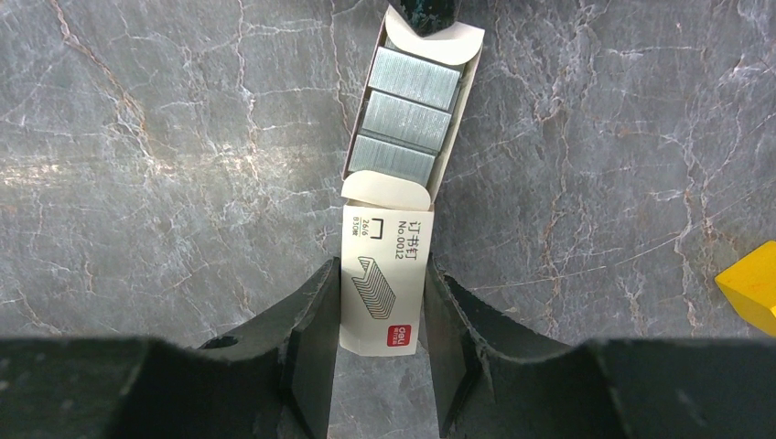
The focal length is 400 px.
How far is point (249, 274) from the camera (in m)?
0.153
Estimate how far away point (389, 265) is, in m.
0.133
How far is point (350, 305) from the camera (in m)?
0.137
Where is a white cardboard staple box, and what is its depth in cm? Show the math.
Pixel: (389, 206)
Endpoints: (343, 174), (436, 194)
Apparent span = √((436 - 343)² + (194 - 174)²) = 95 px
Actual span ≈ 3.1 cm
Distance from the camera = focal length · actual span / apparent span = 400 · 3.1 / 95 = 13.1 cm
